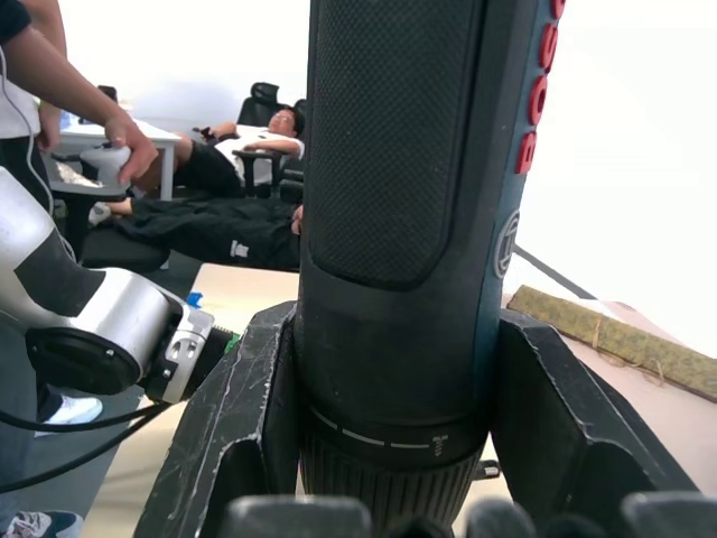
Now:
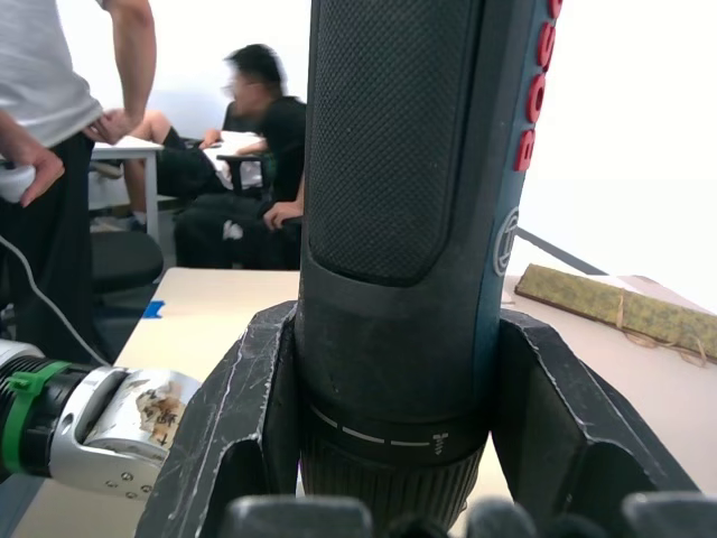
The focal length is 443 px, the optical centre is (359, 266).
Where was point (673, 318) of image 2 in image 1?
[641, 343]
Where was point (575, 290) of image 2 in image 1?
[559, 311]
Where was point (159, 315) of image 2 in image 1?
[199, 305]
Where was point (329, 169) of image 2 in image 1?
on the gripper
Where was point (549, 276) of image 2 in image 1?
[538, 297]
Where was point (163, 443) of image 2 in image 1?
hidden
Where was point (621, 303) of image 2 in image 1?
[597, 326]
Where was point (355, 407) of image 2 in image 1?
on the gripper
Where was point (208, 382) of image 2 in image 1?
on the gripper
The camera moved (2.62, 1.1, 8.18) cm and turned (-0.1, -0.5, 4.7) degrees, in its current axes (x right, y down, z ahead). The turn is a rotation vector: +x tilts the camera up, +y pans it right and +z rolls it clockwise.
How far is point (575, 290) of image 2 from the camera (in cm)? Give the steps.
In image 1: (559, 311)
Lens distortion: small
With the camera's turn undone = (559, 311) rotated by (0.1, 0.5, -4.7) degrees = (567, 294)
Shift in x = 567 - 575 = -8 px, too small to triangulate
Estimated depth ~ 63.5 cm
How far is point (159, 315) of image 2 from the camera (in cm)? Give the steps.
In image 1: (199, 305)
Lens distortion: small
With the camera's turn undone = (199, 305) rotated by (0.1, 0.5, -4.7) degrees = (207, 317)
Shift in x = 207 - 159 = 48 px
Pixels from centre = 207 - 359 = -152 px
Depth = (focal length * move right - pixels from centre * move ahead) / shift = (443 * 2.62 - (-152) * 8.18) / 48 = (1160.66 - (-1243.36)) / 48 = 2404.02 / 48 = 50.1 cm
